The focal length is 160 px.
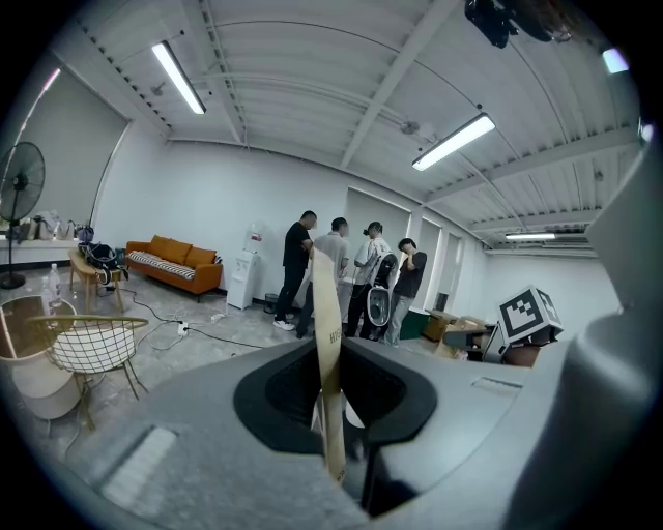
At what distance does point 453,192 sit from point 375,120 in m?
1.830

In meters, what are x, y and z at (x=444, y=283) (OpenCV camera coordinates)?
(3.026, 0.557, 3.577)

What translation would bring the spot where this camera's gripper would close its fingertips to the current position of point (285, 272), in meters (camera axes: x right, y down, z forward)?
(-0.620, 0.093, 1.977)

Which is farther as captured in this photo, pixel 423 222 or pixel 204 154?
pixel 423 222

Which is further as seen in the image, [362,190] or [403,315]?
[362,190]

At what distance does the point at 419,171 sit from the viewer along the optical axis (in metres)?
2.296

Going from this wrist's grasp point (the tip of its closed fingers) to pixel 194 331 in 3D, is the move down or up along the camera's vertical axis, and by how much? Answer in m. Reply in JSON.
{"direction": "down", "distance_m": 0.668}

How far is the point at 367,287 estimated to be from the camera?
74.71 inches

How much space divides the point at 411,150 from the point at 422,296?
10.155 feet

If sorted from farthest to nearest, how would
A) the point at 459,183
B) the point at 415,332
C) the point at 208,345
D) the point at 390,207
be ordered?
the point at 390,207
the point at 415,332
the point at 459,183
the point at 208,345

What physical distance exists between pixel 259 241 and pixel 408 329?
2992mm

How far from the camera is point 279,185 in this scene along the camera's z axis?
2563 millimetres

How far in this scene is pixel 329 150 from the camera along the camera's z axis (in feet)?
7.955

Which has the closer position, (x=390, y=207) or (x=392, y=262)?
(x=392, y=262)

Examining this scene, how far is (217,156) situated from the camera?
227.1cm

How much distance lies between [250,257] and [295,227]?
82.9cm

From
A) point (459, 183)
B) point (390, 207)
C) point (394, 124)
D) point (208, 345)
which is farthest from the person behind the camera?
point (390, 207)

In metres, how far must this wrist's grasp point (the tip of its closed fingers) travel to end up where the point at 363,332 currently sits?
2.214

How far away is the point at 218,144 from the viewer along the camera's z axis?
224.8 cm

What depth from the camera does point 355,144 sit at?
189.9 centimetres

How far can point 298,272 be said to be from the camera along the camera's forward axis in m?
2.059

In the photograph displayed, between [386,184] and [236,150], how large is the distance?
2975 mm

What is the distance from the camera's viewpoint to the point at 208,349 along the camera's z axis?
1108 millimetres

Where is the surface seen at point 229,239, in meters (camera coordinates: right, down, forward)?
(-1.741, -0.389, 2.422)

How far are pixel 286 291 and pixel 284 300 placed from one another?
0.430ft

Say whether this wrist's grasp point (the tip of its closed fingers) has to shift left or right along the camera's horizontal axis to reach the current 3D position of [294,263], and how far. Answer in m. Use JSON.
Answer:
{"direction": "left", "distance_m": 0.478}

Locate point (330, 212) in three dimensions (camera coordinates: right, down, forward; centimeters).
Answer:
(1.3, -90.6, 278.7)
